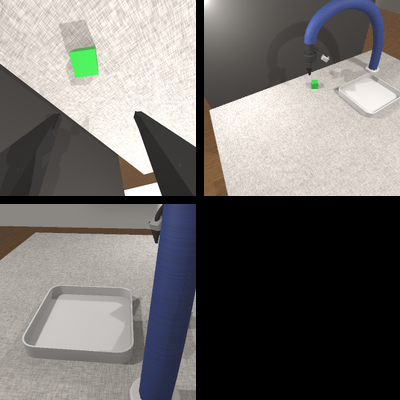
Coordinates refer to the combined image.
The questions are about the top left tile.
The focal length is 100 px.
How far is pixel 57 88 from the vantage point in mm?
232

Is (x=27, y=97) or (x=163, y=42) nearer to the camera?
(x=163, y=42)

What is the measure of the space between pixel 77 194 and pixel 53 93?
337mm

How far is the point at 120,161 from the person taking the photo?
93.25 inches

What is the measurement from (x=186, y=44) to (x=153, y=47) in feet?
0.202

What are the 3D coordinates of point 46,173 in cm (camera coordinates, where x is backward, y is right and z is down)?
(-28.1, -14.6, 21.6)

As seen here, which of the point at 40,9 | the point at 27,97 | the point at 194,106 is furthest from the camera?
the point at 27,97

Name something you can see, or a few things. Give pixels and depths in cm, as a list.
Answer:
- block (84,61): 16.0 cm

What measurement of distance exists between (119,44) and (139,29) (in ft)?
0.127

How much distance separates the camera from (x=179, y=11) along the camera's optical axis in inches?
6.24

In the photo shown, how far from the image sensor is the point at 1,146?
0.771 ft

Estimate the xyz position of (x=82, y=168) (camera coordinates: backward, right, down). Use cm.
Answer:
(-38.5, -6.2, 27.6)

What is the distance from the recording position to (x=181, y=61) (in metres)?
0.200

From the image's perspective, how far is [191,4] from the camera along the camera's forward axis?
0.154 metres

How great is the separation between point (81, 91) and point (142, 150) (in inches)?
13.44

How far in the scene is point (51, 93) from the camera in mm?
240

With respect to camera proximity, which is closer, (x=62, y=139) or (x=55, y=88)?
(x=55, y=88)

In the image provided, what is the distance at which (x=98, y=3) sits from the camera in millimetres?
152
